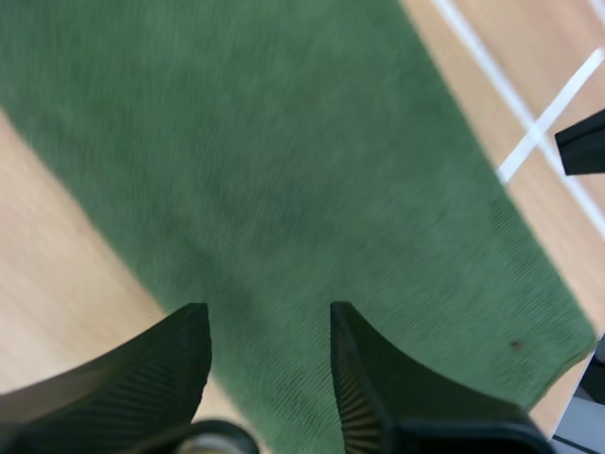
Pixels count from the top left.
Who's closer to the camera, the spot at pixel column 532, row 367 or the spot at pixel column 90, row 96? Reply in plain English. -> The spot at pixel column 90, row 96, I think.
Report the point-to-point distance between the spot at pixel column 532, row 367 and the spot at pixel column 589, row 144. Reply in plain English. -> It's about 13.5cm.
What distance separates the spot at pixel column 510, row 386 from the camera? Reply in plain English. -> 21.2cm from the camera.
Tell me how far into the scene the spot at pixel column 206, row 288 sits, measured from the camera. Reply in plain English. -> 15.6cm.
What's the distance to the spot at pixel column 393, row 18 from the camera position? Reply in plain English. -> That's 21.8cm.
